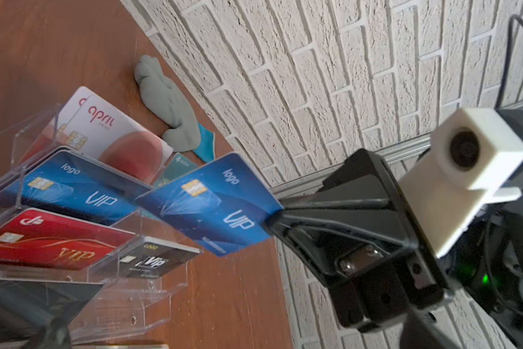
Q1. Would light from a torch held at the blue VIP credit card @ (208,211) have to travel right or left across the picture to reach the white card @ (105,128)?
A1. Left.

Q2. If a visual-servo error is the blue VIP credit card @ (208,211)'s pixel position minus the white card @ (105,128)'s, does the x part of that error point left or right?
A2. Right.

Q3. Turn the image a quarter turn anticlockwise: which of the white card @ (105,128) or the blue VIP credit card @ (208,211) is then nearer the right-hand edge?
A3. The blue VIP credit card.

